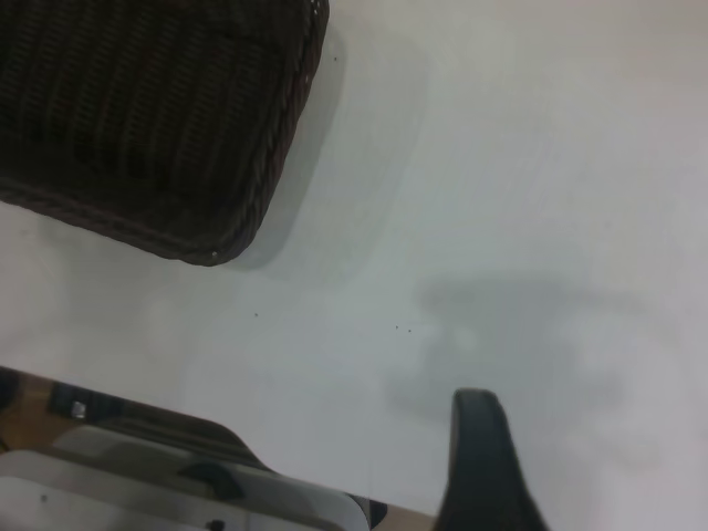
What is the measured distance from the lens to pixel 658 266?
1.611 ft

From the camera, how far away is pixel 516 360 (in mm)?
496

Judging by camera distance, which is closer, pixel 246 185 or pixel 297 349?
pixel 246 185

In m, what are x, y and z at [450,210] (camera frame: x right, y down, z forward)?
(0.077, -0.045, 0.502)

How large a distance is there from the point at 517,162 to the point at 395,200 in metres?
0.094

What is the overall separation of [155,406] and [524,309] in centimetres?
28.7

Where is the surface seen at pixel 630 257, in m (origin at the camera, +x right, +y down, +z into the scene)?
(0.205, -0.010, 0.492)

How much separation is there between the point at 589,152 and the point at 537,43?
89 mm

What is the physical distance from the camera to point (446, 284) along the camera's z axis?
19.70 inches

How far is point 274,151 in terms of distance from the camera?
1.355 ft

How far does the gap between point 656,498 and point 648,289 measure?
0.492 feet

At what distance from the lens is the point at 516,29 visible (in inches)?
19.77

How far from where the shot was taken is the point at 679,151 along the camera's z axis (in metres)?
0.492

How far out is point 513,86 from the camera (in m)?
0.501

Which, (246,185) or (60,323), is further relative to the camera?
(60,323)

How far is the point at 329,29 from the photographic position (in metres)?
0.511

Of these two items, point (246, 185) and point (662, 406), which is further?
point (662, 406)

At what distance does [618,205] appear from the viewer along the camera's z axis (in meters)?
0.494

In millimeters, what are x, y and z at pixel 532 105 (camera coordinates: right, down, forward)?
(136, -122, 500)

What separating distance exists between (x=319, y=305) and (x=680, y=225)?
26.9cm

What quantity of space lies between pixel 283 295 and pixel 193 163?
12.0 cm
